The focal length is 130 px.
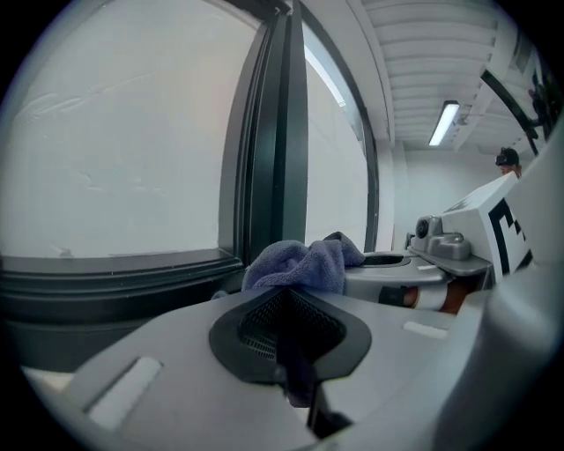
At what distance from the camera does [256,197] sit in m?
0.161

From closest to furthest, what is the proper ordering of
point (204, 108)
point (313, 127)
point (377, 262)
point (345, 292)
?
point (345, 292), point (377, 262), point (204, 108), point (313, 127)

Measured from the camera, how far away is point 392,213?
205.1 cm

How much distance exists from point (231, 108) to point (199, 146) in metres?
0.100

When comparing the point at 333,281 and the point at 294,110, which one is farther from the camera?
the point at 294,110

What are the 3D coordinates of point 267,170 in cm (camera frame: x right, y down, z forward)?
(-2.4, -6.7, 16.6)

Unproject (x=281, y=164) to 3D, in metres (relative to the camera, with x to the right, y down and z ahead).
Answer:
(-0.006, -0.079, 0.173)

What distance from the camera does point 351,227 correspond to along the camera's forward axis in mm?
912

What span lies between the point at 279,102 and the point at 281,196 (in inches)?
5.97

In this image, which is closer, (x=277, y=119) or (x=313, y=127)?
(x=277, y=119)

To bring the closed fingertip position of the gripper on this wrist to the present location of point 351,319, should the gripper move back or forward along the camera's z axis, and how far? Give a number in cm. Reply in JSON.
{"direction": "back", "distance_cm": 5.4}

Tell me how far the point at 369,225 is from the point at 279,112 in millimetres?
1745

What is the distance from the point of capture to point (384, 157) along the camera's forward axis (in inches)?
82.48

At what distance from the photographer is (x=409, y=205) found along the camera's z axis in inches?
83.23

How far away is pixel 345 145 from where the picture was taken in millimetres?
770

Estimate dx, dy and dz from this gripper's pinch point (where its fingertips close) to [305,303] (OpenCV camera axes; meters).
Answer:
(0.005, 0.000, -0.031)

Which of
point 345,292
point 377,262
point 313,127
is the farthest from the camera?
point 313,127

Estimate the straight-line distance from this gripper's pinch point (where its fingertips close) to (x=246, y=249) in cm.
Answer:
8.3

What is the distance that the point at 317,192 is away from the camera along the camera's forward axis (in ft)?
1.658

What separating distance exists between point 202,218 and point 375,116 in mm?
2481

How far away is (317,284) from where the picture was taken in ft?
0.315

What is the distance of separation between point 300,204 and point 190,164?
178 mm

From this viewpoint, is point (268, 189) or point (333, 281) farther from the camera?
point (268, 189)

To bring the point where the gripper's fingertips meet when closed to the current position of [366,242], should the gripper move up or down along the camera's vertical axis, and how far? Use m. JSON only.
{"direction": "down", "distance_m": 0.213}

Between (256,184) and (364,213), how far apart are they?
4.727ft

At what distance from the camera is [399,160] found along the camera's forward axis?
7.078 ft

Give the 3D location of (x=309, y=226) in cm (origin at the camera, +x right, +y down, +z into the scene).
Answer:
(8.7, 1.8, 47.6)
